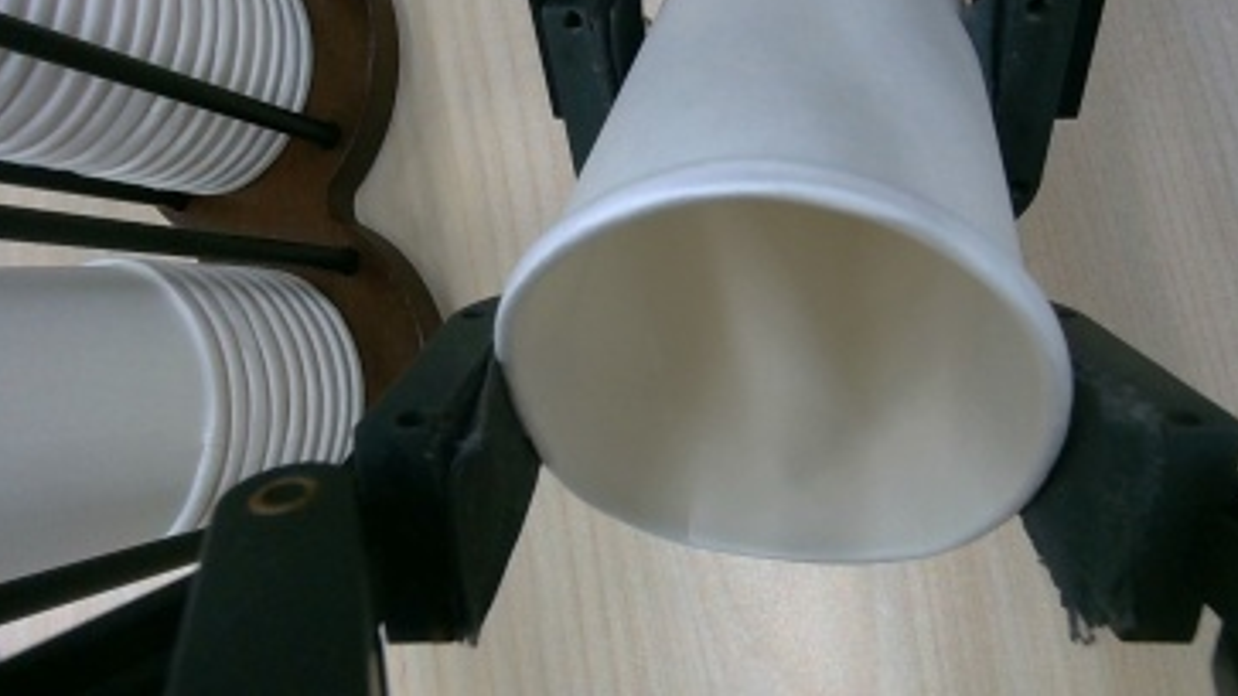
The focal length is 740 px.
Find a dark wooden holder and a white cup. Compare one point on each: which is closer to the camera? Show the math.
Dark wooden holder: at (295, 206), depth ≈ 21.0 cm
White cup: at (803, 428), depth ≈ 8.6 cm
Depths: 8.6 < 21.0
Answer: white cup
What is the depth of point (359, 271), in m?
0.20
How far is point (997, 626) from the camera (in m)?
0.15
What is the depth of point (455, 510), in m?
0.06
